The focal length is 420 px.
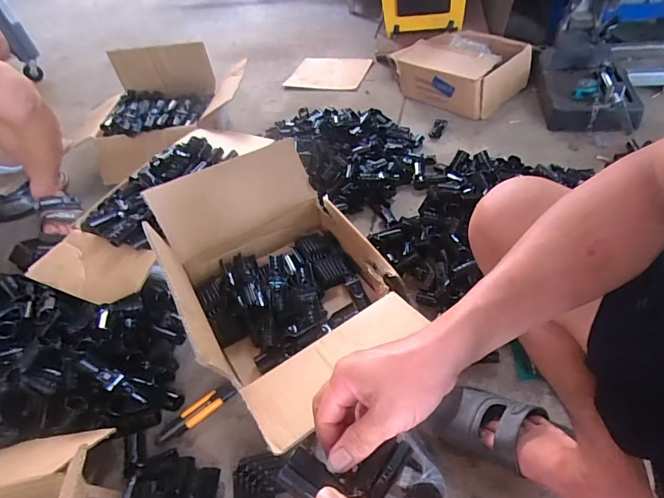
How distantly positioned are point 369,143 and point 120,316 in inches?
29.54

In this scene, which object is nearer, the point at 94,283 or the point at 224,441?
the point at 224,441

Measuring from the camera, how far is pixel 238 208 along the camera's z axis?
2.866 ft

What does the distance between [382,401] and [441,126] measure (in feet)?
3.64

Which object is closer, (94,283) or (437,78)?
(94,283)

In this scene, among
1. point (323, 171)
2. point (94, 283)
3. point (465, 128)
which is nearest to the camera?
point (94, 283)

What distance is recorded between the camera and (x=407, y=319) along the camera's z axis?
0.69 m

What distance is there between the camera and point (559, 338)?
1.468ft

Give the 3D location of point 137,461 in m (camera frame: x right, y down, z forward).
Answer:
(-0.320, 0.354, 0.734)

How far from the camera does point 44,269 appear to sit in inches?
39.04

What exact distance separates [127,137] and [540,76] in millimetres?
1340

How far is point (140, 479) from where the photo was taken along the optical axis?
71.1cm

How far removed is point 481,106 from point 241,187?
83.1cm

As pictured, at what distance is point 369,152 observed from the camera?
1.15 metres

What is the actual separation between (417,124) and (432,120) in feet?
0.18

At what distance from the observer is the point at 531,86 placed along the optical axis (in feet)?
4.38

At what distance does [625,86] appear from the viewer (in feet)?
3.52

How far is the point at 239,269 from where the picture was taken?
870 mm

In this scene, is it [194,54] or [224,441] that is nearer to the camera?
[224,441]

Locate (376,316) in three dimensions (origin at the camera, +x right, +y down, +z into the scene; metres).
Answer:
(0.078, 0.116, 0.715)

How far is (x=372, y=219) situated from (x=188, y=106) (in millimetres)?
781

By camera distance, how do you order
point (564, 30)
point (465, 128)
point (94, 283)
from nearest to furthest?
point (94, 283) → point (465, 128) → point (564, 30)

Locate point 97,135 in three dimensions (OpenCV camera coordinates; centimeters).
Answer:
(-74.6, -36.5, 143.1)
